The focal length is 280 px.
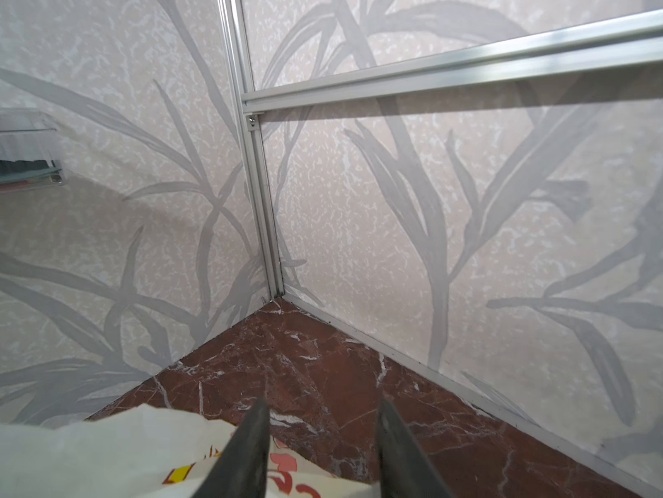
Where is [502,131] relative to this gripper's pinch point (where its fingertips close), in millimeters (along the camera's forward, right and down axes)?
(213, 186, -169)

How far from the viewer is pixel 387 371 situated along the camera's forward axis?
44.7 centimetres

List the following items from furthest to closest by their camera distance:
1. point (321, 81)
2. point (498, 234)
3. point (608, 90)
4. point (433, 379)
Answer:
point (433, 379), point (321, 81), point (498, 234), point (608, 90)

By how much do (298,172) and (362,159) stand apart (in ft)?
0.485

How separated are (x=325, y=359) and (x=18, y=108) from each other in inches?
20.96

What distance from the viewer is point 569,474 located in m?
0.314

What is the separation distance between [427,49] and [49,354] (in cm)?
65.3

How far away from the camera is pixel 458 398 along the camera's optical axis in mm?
401

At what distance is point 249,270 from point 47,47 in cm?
45.2

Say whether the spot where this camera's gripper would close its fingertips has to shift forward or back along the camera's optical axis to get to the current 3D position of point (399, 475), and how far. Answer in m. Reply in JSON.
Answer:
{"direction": "back", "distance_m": 0.029}

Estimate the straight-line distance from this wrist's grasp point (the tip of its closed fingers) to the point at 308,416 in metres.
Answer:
0.338

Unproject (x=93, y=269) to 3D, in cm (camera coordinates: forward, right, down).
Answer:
(42.6, -37.8, 3.0)

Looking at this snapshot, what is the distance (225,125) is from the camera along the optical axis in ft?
1.750

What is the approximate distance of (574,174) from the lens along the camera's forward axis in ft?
0.928

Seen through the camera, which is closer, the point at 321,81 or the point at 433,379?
the point at 321,81

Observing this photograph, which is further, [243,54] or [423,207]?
[243,54]

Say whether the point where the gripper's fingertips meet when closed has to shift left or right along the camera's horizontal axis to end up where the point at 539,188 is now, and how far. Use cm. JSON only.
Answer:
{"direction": "right", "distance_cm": 22.1}

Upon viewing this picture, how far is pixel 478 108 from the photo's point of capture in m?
0.315

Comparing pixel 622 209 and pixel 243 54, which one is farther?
pixel 243 54

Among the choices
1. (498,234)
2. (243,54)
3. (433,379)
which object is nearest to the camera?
(498,234)

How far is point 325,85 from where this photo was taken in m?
0.382

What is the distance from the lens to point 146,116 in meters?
0.438

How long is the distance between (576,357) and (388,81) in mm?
367

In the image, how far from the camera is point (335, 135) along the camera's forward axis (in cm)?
44.7

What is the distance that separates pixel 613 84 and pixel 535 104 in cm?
5.2

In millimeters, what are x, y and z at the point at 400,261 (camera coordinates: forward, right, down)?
(449, 108, 18)

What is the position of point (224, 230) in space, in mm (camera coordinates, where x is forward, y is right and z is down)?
(578, -227, -36)
